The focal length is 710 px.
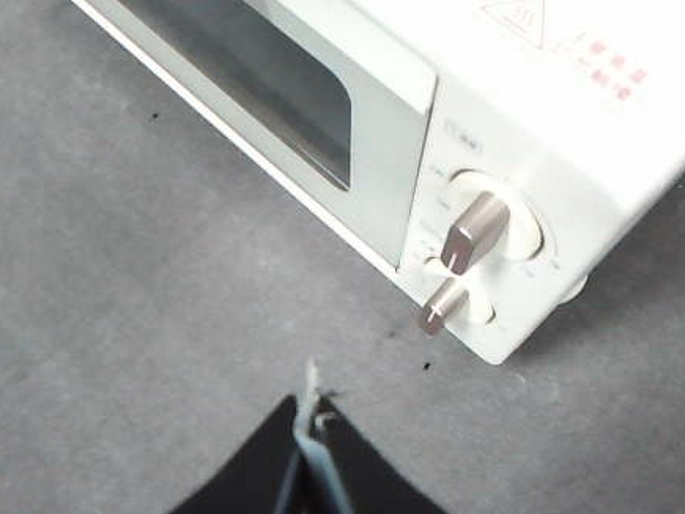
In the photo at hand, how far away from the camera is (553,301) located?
0.813 feet

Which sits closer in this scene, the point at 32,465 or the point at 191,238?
the point at 32,465

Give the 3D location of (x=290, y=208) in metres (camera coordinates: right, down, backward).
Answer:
(-0.029, -0.027, -0.396)

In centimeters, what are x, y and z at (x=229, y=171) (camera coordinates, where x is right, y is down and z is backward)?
(-6.5, -4.9, -40.3)

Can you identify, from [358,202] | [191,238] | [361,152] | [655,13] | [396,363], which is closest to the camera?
[655,13]

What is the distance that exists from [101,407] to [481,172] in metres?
0.23

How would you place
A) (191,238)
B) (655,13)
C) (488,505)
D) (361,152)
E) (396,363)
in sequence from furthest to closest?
(191,238) → (396,363) → (488,505) → (361,152) → (655,13)

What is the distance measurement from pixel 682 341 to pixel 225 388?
23.3cm

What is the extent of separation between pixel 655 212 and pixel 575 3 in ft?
0.76

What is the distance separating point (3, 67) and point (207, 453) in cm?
26.6

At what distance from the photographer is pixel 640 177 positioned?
180 millimetres

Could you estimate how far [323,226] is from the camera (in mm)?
391

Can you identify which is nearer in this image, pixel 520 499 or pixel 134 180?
pixel 520 499

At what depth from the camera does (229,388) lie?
1.174ft

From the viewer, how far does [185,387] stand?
35.8 centimetres

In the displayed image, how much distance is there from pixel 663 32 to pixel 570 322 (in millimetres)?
206

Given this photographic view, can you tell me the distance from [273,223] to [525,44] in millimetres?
224

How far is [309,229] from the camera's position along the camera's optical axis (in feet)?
1.28

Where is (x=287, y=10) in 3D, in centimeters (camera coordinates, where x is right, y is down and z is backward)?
(-1.8, -8.0, -23.2)

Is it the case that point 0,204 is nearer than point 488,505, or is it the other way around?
point 488,505

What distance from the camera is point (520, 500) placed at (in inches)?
13.39

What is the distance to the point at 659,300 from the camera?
376mm

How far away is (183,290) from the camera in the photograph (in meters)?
0.38
